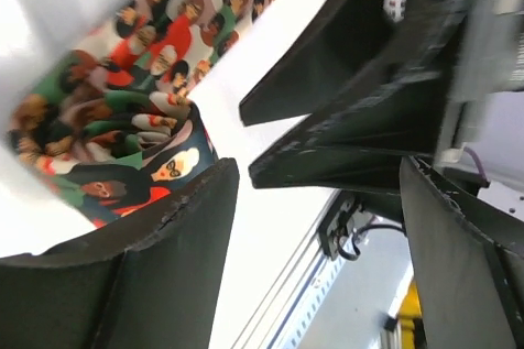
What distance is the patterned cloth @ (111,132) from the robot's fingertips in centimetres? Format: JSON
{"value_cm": 10.4}
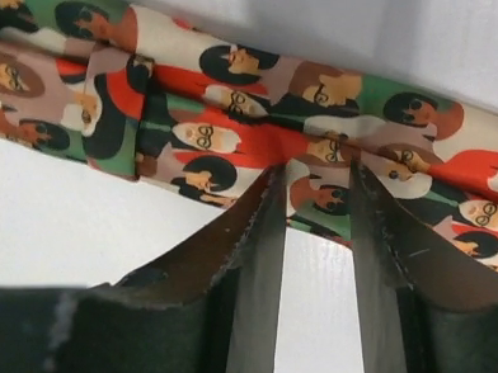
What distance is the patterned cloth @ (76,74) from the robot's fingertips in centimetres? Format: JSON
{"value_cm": 7.9}
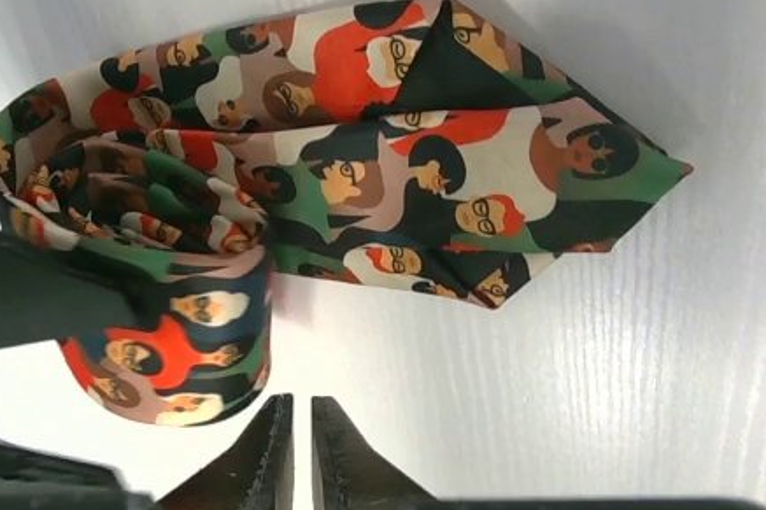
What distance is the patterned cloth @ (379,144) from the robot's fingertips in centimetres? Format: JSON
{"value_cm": 6.8}
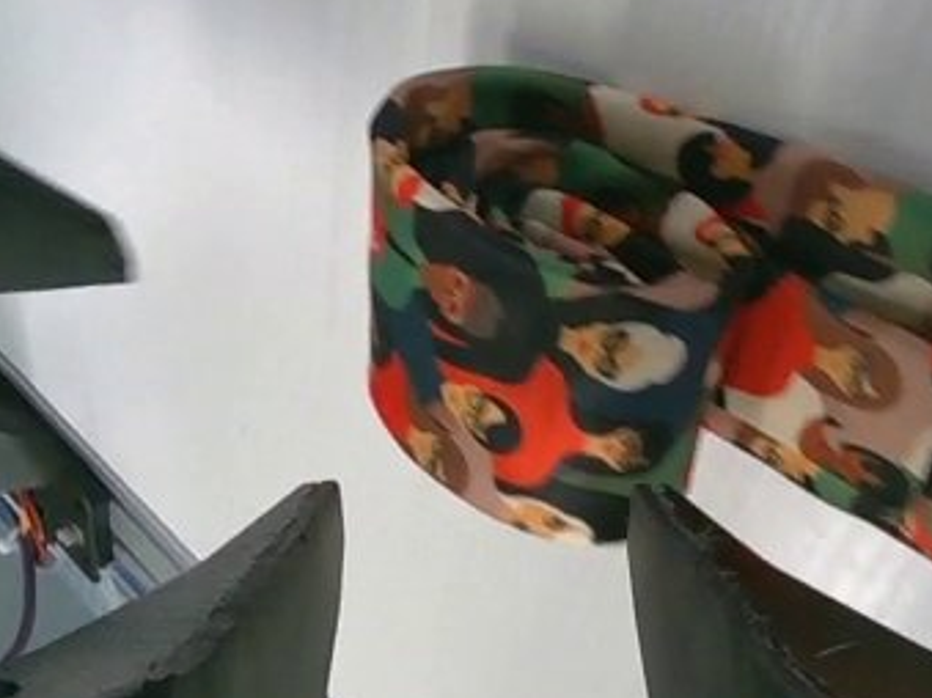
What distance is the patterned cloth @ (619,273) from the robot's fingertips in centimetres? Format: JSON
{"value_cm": 4.7}
